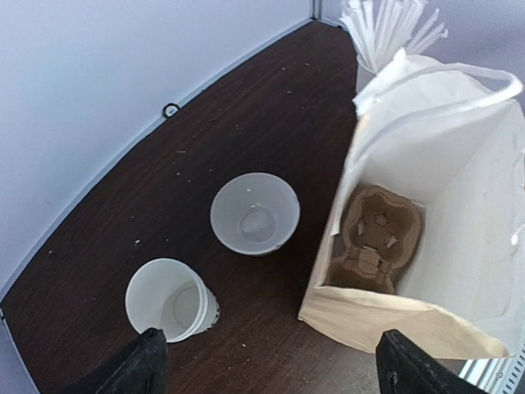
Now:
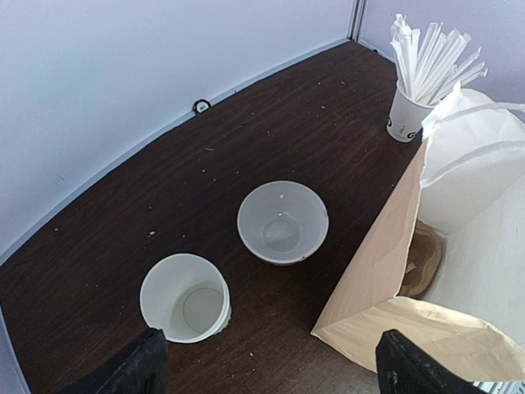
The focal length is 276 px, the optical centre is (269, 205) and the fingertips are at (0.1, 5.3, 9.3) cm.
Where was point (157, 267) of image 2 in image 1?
[136, 275]
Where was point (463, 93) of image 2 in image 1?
[410, 59]
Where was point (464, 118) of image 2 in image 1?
[415, 86]
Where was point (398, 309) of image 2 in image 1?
[332, 297]
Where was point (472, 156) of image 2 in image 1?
[428, 121]
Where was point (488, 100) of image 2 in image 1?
[436, 64]
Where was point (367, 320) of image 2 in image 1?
[322, 305]
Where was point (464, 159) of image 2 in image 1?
[423, 127]
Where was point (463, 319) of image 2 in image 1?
[404, 303]
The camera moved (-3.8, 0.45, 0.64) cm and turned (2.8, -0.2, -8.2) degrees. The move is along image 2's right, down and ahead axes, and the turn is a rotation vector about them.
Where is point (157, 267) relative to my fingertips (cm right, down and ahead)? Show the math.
In image 1: (136, 275)
Lens distortion: too large to triangulate
Depth ≈ 25.9 cm
Right of the camera ≈ -11.4 cm
Down from the camera ≈ 6.3 cm
Offset = (right, down, depth) − fingertips = (-11.4, 6.3, 25.9) − (0.1, 5.3, 9.3) = (-11.5, 1.0, 16.6) cm
Between the fingers? no
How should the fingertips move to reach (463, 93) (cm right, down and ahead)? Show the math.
In image 1: (410, 59)
Lens distortion: too large to triangulate
Depth ≈ 18.9 cm
Right of the camera ≈ 17.1 cm
Down from the camera ≈ -9.9 cm
Offset = (right, down, depth) − fingertips = (17.1, -9.9, 18.9) − (0.1, 5.3, 9.3) = (17.0, -15.2, 9.6) cm
Between the fingers? no
